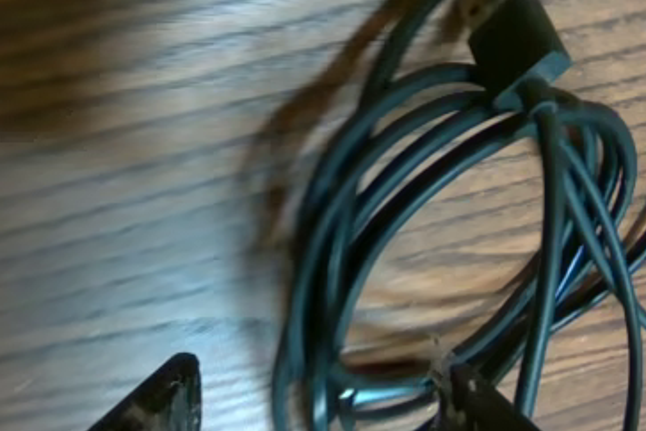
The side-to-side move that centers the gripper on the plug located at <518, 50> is 3.9 centimeters to the right.
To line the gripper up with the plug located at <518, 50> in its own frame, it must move 4.5 centimeters up.
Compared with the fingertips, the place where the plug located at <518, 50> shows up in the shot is higher.
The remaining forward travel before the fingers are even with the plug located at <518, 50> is 4.5 centimeters.
